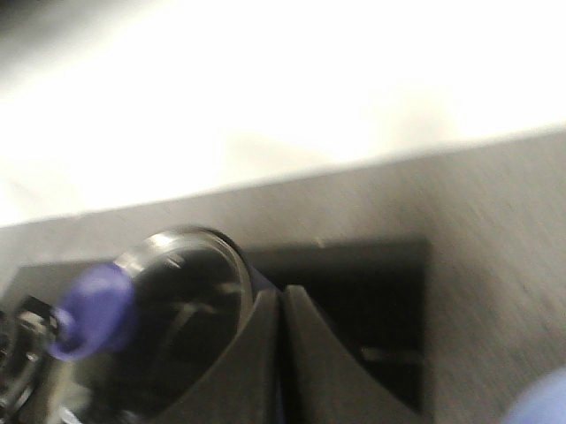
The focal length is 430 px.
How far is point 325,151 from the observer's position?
0.51 metres

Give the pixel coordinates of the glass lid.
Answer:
[191,310]

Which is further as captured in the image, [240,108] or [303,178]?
[303,178]

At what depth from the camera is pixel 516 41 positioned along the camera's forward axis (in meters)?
0.37

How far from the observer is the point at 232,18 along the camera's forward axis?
1.300ft

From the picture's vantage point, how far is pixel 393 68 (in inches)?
16.12

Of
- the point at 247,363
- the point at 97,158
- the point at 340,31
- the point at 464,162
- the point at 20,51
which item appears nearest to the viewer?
the point at 247,363

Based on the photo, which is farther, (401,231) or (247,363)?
(401,231)

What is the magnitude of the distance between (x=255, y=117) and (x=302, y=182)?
0.330ft

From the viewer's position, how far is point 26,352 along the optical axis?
338 mm

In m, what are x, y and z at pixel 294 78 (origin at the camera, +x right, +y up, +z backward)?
(0.009, 0.125, -0.436)

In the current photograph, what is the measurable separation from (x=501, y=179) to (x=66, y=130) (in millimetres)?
503

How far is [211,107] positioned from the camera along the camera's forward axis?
19.05 inches

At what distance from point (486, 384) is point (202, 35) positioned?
1.241 feet

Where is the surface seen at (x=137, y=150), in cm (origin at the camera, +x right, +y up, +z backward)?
(-19.2, 6.8, -56.1)

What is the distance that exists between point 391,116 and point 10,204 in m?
0.63

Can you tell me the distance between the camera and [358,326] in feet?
1.24

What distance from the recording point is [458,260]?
372mm
